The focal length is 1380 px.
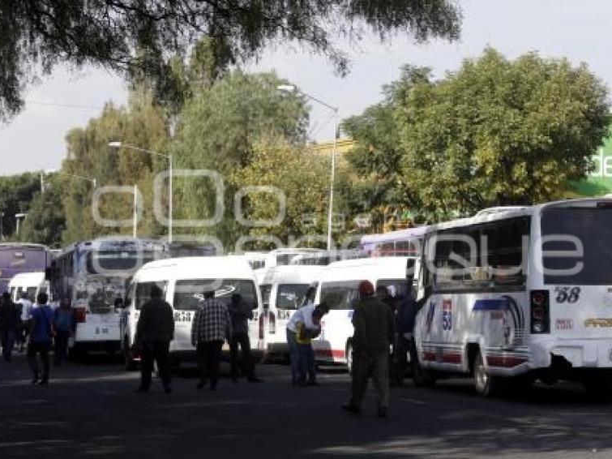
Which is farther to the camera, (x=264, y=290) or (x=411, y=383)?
(x=264, y=290)

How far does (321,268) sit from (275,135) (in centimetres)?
3113

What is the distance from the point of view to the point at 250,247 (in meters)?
62.6

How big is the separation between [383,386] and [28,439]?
15.4 feet

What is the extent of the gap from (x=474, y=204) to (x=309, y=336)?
69.2 feet

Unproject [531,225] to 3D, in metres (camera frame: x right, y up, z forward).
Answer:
(3.20, 0.06, 19.61)

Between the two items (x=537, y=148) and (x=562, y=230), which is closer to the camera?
(x=562, y=230)

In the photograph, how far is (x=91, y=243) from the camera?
123 ft

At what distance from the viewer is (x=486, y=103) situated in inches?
1768

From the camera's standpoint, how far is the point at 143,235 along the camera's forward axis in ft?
261

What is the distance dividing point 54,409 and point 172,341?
24.9 feet

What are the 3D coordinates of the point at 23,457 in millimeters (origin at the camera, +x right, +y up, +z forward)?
(-2875, -2319, 14079)

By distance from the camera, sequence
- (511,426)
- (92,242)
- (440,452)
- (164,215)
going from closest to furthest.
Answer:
1. (440,452)
2. (511,426)
3. (92,242)
4. (164,215)

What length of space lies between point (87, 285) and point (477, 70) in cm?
1639

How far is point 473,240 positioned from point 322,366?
11159mm

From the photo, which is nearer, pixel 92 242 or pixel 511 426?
pixel 511 426

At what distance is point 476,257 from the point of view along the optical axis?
21.6m

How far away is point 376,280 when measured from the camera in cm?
2855

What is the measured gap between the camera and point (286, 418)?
18.1 metres

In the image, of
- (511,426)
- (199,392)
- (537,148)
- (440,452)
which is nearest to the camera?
(440,452)

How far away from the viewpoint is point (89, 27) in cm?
1690

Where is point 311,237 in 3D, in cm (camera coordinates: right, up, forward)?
(24, -33, 5834)

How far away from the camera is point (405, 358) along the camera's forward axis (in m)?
25.3
